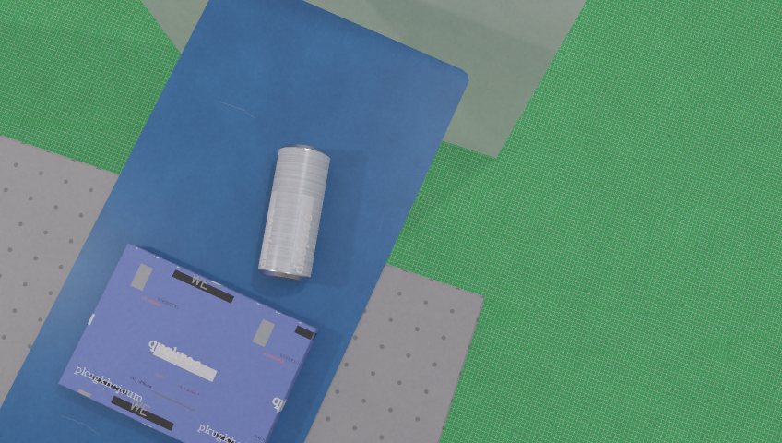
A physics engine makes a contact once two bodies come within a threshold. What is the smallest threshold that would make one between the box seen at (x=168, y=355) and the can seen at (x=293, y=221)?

About 2.6 centimetres

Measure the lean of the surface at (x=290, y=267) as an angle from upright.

About 72 deg

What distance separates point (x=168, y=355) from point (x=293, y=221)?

About 18.3 centimetres

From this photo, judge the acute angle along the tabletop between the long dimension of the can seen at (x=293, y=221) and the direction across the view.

About 81 deg

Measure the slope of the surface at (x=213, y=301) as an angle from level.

About 0 deg

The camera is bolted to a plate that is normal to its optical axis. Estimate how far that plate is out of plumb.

About 82 deg

